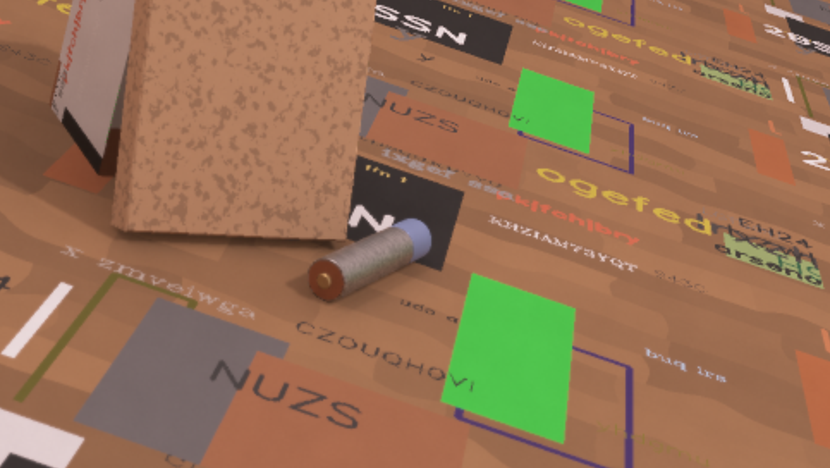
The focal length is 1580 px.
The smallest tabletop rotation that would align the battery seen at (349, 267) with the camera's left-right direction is 61 degrees.
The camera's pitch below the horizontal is 23 degrees.
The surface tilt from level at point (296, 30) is 71 degrees.
